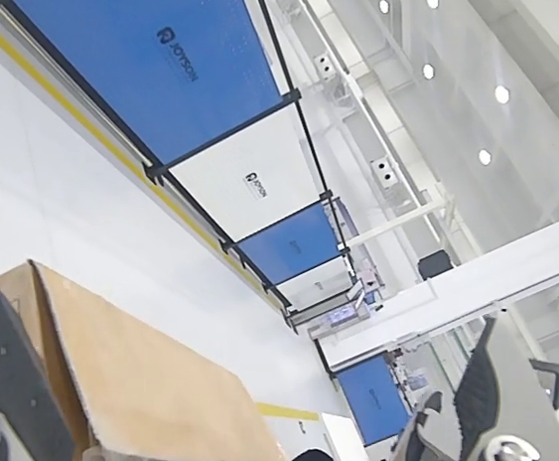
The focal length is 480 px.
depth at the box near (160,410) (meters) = 0.29
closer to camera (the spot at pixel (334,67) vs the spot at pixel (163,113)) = spot at pixel (163,113)
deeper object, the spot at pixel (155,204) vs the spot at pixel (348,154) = spot at pixel (348,154)
